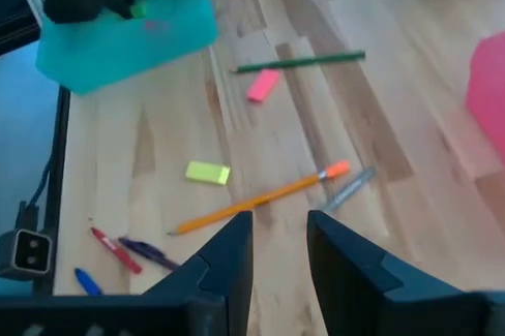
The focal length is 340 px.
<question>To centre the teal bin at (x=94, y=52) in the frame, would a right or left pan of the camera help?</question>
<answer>Left</answer>
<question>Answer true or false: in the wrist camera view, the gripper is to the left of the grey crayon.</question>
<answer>True</answer>
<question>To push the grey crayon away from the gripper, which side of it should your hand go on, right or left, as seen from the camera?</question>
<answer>Left</answer>
